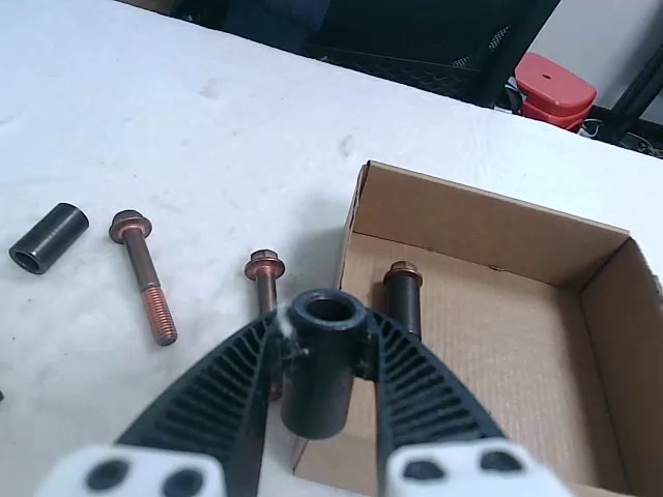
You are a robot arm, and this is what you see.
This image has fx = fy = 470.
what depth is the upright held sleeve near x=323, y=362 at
122 millimeters.
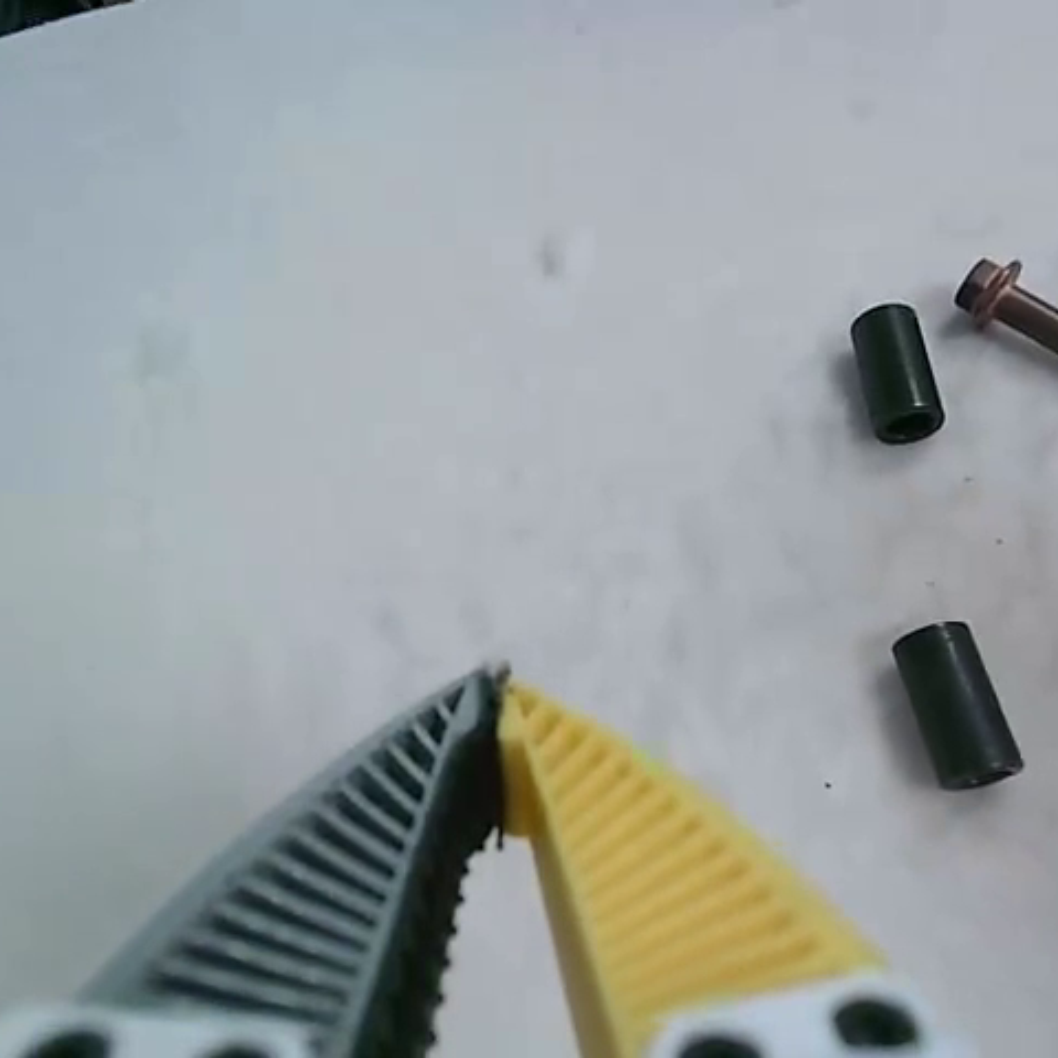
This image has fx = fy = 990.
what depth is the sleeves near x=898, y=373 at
263 millimeters.
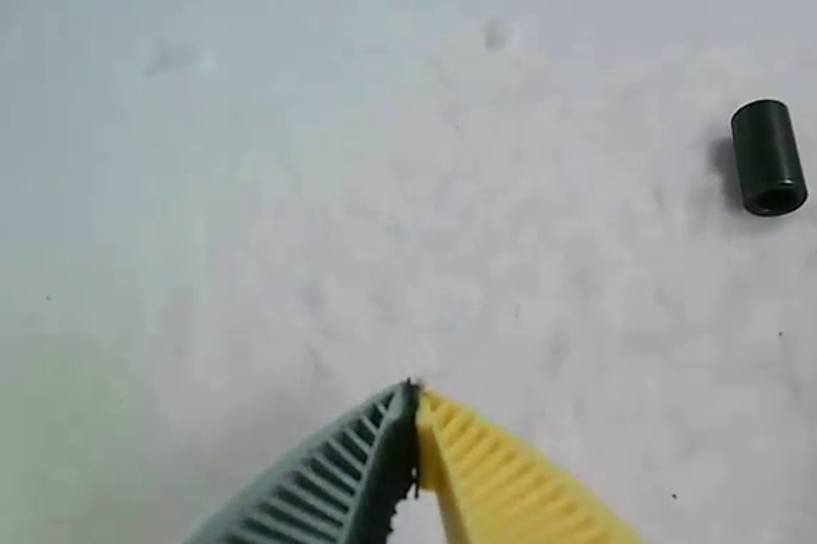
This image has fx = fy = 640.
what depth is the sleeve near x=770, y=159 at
198 millimeters.
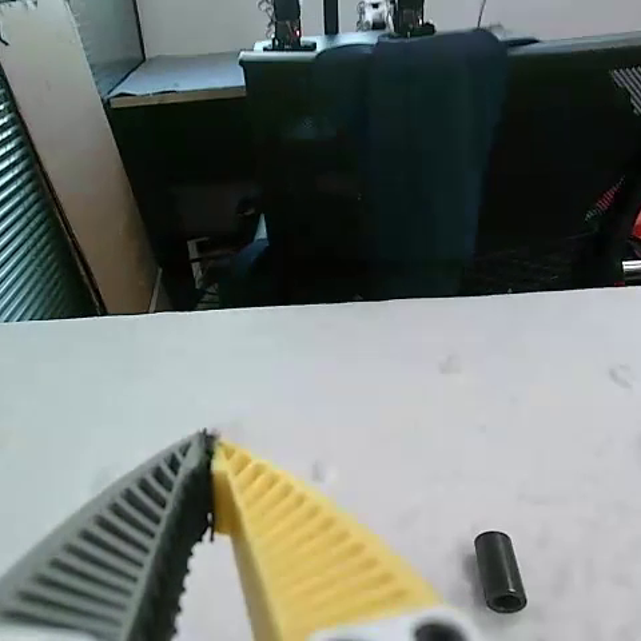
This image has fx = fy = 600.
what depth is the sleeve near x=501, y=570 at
283 millimeters.
